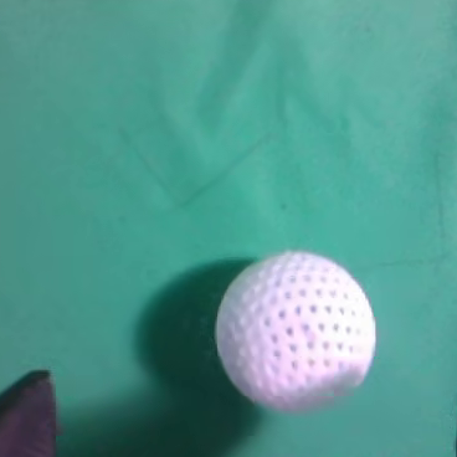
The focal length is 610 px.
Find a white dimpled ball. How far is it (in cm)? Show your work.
Position in the image: (294, 322)
Edges: (222, 361), (367, 302)
Size in the image = sqrt((367 - 222)**2 + (361 - 302)**2) = 157 px
True size ~ 4.0 cm
Depth = focal length * true size / size in the image = 610 * 4.0 / 157 = 15.5 cm
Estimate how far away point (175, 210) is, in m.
0.18
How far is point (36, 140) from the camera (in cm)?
17.8
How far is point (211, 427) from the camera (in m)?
0.18
